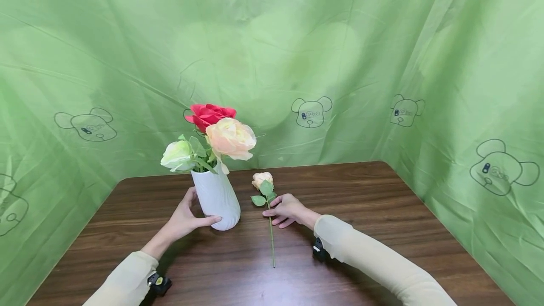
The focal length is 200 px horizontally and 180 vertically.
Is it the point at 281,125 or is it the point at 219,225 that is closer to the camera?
the point at 219,225

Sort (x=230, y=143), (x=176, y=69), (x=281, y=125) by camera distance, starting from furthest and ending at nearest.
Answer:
1. (x=281, y=125)
2. (x=176, y=69)
3. (x=230, y=143)

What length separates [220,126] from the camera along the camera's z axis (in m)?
0.282

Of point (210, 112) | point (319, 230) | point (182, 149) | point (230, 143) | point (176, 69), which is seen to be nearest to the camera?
point (230, 143)

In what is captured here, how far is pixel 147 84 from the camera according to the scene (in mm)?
500

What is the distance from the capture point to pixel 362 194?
2.060 feet

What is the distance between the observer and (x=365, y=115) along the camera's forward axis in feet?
2.062

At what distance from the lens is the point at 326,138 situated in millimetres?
670

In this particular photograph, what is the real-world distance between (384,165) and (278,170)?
1.321 ft

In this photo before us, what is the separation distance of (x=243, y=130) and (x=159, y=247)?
13.25 inches

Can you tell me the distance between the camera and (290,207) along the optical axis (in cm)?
50.7

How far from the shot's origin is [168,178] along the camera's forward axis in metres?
0.697

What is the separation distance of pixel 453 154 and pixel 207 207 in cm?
60.8

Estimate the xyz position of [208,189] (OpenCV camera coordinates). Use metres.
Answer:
(-0.137, 0.086, 0.415)

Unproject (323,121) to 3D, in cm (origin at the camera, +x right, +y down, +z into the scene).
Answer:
(15.8, -10.7, 62.0)

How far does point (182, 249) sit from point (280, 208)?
27.1 centimetres

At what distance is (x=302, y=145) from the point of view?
685mm

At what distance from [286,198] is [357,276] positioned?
0.249 m

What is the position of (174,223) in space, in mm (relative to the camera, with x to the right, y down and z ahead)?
(-221, 175, 440)

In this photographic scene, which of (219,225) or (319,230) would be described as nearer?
(319,230)

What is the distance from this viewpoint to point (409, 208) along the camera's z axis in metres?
0.584

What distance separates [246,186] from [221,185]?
0.922 ft

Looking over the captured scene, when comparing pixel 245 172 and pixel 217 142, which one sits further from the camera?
pixel 245 172
